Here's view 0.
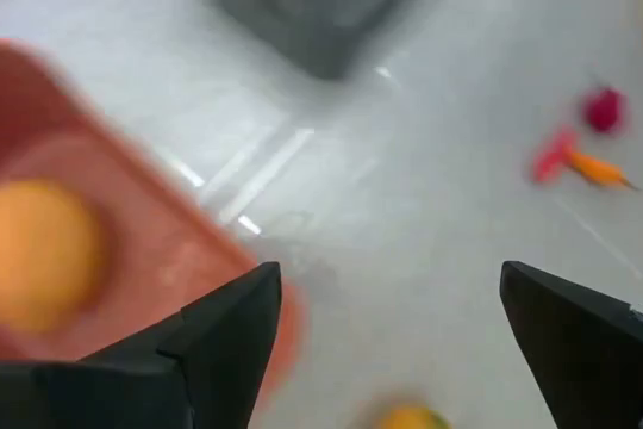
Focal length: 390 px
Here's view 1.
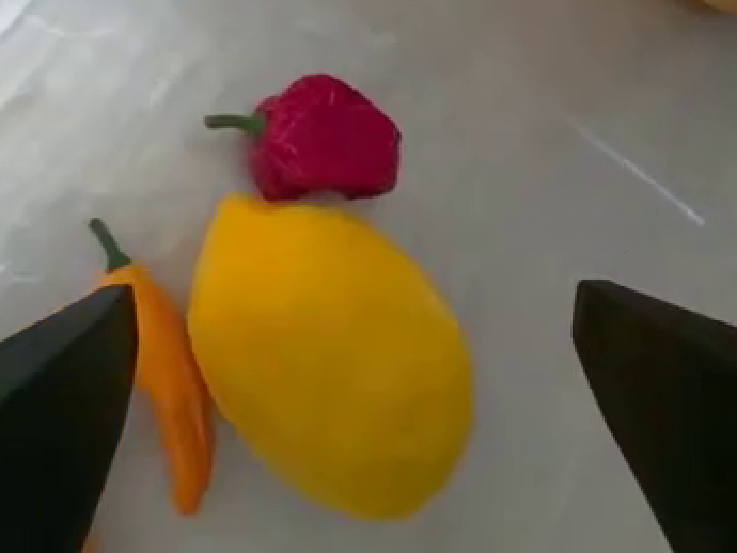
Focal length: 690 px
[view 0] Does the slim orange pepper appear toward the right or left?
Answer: right
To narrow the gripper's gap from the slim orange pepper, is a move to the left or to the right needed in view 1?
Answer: left
